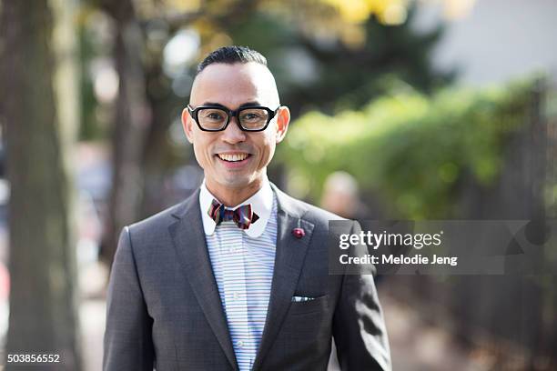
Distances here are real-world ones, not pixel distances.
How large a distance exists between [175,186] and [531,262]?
27.1 m

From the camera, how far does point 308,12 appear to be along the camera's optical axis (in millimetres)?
9680

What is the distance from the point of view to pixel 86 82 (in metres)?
23.1

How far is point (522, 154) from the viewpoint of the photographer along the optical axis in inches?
283

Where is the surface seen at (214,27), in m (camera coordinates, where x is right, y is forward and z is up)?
(-0.98, 11.25, 2.41)

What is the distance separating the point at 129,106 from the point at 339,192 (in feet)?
16.0

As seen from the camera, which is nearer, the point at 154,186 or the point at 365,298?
the point at 365,298

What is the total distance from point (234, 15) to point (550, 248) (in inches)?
227

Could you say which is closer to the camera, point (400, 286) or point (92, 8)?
point (92, 8)

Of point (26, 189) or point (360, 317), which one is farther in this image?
point (26, 189)

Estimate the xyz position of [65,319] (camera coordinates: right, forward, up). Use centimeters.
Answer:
(-180, 627, -114)

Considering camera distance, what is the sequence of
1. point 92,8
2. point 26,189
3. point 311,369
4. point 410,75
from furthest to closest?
point 410,75, point 92,8, point 26,189, point 311,369

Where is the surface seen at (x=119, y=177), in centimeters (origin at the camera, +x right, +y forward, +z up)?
(-250, 1163, 12)

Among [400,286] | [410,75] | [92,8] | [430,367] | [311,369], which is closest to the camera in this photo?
[311,369]

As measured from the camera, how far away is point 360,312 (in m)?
2.42

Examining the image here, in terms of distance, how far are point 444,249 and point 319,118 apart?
9.12m

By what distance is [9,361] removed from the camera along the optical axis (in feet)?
20.4

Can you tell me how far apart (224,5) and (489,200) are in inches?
184

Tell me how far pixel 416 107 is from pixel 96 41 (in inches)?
642

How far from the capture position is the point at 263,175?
252 centimetres

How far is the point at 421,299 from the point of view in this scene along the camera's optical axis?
11.4m

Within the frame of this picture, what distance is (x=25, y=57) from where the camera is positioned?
6.01m

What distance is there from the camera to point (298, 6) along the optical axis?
32.2ft
